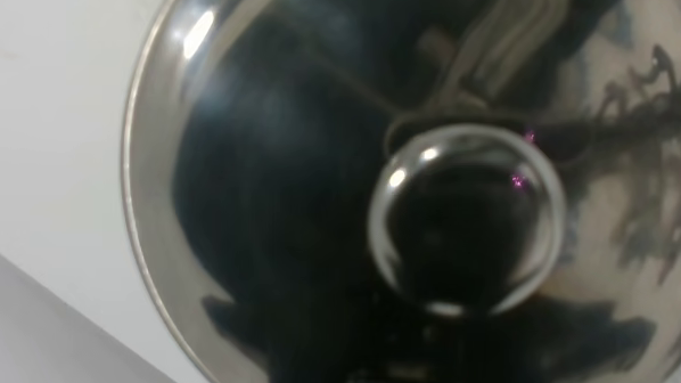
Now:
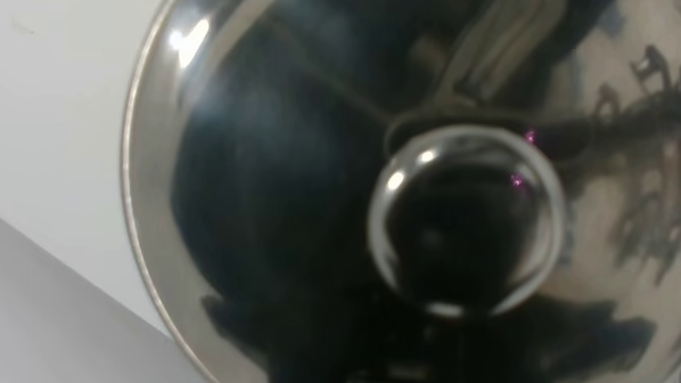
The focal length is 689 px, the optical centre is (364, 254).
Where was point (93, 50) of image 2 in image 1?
[83, 59]
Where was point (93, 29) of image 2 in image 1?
[83, 37]
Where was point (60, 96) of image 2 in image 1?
[48, 104]
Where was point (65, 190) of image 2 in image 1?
[49, 200]
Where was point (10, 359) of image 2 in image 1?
out of view
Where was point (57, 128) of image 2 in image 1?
[43, 136]
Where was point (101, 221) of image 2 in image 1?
[86, 232]
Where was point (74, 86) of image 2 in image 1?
[62, 94]
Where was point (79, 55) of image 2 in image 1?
[68, 63]
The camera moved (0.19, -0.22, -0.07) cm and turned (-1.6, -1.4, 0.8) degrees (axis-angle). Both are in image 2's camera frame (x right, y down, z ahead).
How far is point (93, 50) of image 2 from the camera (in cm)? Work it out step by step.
In image 1: (83, 59)
Lens distortion: small
Without the rotation = (83, 59) rotated by (1.6, 1.4, -0.8) degrees = (97, 44)
Shift in y = 44 − 50 = -6 px, too small to triangulate
Depth by eye ≈ 26.8 cm
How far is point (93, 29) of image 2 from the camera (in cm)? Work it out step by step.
In image 1: (83, 37)
Lens distortion: small
Without the rotation = (83, 37) rotated by (1.6, 1.4, -0.8) degrees = (97, 22)
Shift in y = 22 − 29 = -7 px, too small to triangulate
Depth by eye ≈ 26.1 cm
